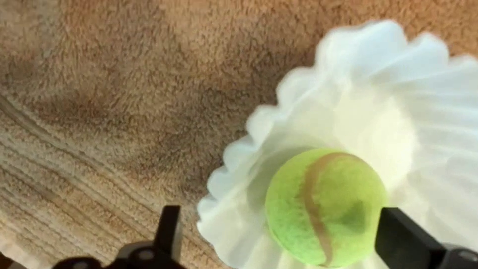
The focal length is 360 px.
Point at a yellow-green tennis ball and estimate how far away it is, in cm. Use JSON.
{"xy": [325, 209], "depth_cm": 17.3}
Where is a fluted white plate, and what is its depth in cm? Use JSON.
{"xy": [459, 139], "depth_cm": 17.8}
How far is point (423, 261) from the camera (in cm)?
12.7
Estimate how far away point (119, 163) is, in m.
0.230
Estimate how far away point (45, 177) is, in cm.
23.8
